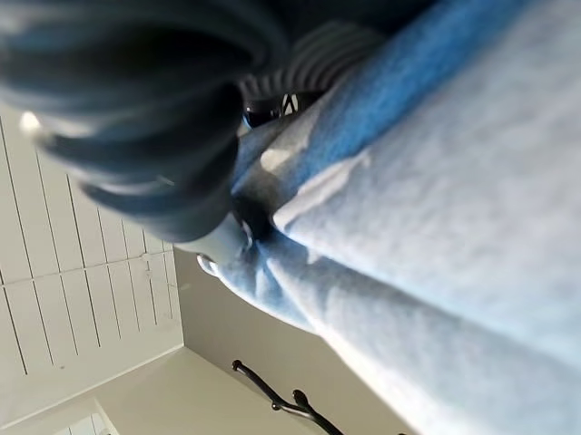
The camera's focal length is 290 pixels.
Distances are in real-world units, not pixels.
Measure how far point (263, 290) and point (446, 334) are from each other. Roughly is fine. -> Straight line: 0.06 m.
What's the depth of point (446, 334) in this frame? Roughly is fine. -> Point (446, 334) sits about 0.05 m away.
How far back from the lens is point (529, 322)? Roughly is fine. -> Approximately 0.04 m.
Point (372, 367) — depth? Roughly is fine. -> 0.07 m from the camera.
Of point (263, 290) and point (494, 192), is the latter farther from the camera? Write 1 for yes and 0 for no. -> 0
Has point (276, 203) got more than 0.048 m of space between it and the camera? Write 1 for yes and 0 for no. -> 1
Find the depth of point (228, 243). Roughly is fine. -> 0.10 m or so.
